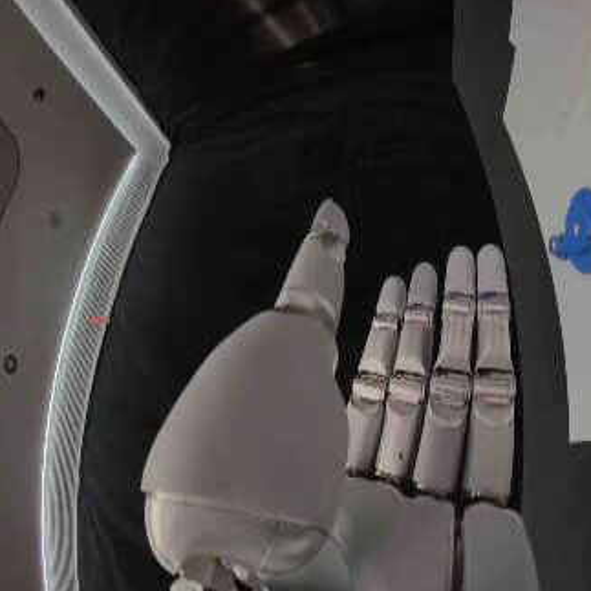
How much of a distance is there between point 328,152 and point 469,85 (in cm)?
65.0

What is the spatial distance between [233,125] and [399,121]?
1072mm

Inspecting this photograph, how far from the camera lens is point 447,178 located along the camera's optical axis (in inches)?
24.69

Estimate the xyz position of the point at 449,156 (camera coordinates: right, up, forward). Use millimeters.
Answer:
(469, 367, 650)

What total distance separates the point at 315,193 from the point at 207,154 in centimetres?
98.9

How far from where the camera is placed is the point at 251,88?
1.359 m

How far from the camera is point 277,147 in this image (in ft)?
3.592

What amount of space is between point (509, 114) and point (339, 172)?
0.667 m

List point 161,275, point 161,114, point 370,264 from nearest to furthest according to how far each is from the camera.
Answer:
point 370,264 < point 161,275 < point 161,114

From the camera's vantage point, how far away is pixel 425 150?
69.9 centimetres

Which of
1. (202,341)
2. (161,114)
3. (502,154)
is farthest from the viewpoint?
(161,114)

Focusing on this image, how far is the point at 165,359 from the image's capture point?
0.956 metres

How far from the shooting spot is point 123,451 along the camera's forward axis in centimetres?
91.0

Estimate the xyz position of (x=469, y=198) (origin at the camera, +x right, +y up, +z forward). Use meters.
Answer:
(0.476, 0.233, 0.573)

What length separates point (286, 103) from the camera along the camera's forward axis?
1229 mm

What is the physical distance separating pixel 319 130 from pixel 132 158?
162.1 cm

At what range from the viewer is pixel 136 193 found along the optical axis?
5.679 feet

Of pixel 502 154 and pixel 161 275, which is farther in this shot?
pixel 161 275

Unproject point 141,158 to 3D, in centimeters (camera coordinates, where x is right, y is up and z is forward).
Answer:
(-126.6, 92.6, 175.7)

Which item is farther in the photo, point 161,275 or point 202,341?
point 161,275

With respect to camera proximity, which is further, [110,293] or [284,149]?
[110,293]

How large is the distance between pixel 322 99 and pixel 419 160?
620 mm

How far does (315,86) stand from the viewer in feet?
3.841
